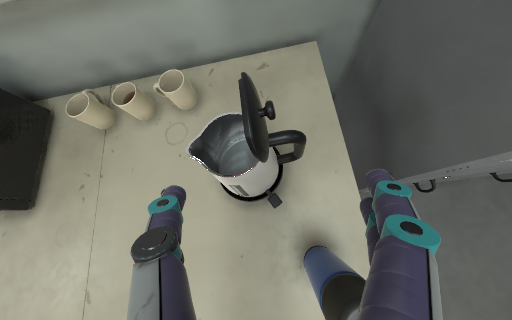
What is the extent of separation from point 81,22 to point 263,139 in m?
0.637

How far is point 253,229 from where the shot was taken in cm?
46.5

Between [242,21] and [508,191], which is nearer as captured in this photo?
[242,21]

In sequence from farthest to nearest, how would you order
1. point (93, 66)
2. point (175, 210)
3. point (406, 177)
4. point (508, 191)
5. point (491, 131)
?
1. point (508, 191)
2. point (93, 66)
3. point (406, 177)
4. point (491, 131)
5. point (175, 210)

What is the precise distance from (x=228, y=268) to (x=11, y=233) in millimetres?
703

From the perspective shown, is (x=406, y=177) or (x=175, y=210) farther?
(x=406, y=177)

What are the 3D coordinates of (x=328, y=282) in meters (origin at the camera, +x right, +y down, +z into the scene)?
(0.098, 0.165, 0.242)

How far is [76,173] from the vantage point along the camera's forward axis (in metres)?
0.585

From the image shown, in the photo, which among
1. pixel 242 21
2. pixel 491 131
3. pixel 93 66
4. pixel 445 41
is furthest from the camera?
pixel 93 66

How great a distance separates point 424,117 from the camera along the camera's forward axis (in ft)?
1.297

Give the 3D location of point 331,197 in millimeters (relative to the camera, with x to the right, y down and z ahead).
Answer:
(193, 96, 460)

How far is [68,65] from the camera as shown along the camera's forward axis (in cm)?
59.4

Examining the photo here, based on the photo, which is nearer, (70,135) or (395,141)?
(395,141)

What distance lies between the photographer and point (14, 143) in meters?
0.548

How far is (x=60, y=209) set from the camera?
1.832 feet

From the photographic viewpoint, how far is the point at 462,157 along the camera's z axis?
329 millimetres

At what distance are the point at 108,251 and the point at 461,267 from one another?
1.696 m

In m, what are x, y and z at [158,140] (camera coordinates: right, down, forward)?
(-0.312, -0.062, 0.576)

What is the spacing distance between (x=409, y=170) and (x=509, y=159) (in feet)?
0.501

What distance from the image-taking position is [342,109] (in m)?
0.813

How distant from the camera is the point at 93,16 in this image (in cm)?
46.8

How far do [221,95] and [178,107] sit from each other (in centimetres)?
15.0

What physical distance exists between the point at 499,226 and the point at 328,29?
4.927ft
